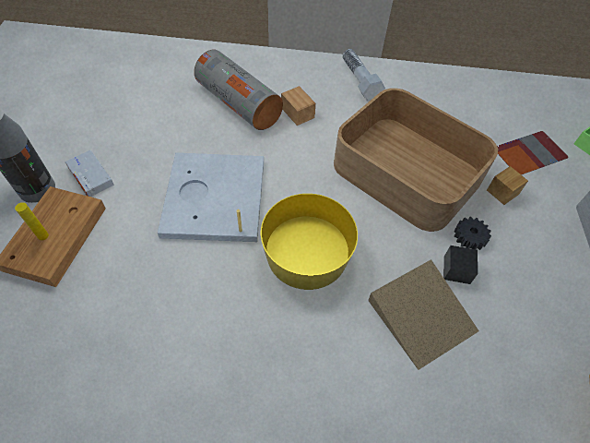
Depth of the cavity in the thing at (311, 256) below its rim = 37 mm
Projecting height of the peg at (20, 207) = 54 mm
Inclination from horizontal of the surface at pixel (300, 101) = 1 degree
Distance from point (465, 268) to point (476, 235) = 57 mm
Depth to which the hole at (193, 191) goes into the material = 5 mm
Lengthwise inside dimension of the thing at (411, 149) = 159 mm
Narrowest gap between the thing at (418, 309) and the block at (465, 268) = 7 mm
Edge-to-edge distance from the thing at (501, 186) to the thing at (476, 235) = 50 mm
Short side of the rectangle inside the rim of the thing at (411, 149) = 124 mm
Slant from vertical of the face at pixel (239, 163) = 90 degrees
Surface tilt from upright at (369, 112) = 1 degree
